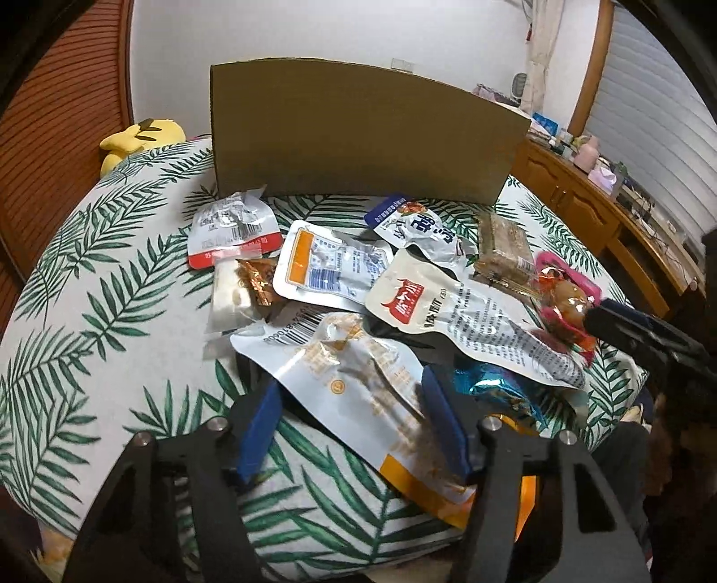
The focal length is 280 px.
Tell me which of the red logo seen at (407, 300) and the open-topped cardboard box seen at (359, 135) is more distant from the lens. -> open-topped cardboard box
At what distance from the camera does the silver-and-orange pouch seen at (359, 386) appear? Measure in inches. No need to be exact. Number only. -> 5
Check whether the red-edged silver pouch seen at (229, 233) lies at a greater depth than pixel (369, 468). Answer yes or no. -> Yes.
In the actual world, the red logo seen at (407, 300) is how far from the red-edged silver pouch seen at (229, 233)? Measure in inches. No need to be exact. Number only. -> 5
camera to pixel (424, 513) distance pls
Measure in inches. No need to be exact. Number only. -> 4
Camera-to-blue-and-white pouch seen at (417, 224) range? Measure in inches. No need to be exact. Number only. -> 8
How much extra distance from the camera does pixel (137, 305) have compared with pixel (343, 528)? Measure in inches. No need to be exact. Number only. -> 2
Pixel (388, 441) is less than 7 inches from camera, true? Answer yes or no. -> Yes.
